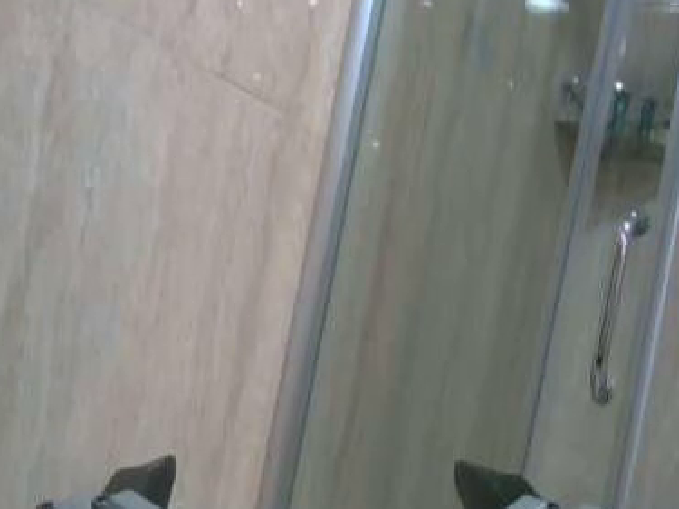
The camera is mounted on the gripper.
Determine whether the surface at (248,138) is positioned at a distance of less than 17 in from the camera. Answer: no
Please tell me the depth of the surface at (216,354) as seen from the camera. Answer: 32.1 in
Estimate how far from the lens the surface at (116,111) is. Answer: 26.9 in
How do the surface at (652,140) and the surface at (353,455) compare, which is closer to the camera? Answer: the surface at (652,140)
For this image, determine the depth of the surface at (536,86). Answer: 28.5 in
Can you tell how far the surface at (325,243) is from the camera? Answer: 35.0 in
